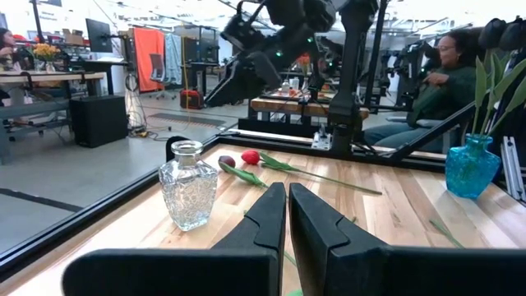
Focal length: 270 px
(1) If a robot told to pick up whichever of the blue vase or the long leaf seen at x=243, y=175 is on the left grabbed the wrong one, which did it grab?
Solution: The blue vase
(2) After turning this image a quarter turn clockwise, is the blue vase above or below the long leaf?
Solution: Below
